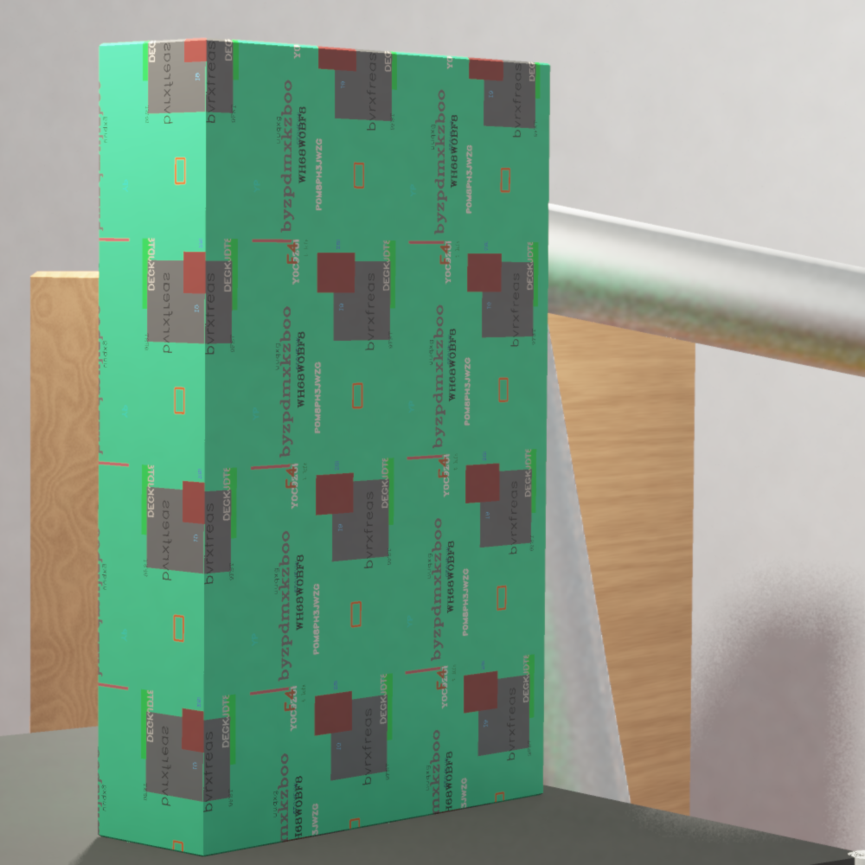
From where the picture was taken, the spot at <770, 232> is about 393.0 centimeters away.
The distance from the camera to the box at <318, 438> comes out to 118.0 centimeters.
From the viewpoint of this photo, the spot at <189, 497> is 114.4 centimeters away.
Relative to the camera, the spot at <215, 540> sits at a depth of 114.4 centimeters.
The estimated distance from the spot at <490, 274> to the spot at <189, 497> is 17.3 centimeters.
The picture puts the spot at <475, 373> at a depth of 124.2 centimeters.
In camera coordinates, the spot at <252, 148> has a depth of 114.8 centimeters.
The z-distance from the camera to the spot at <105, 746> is 118.1 centimeters.
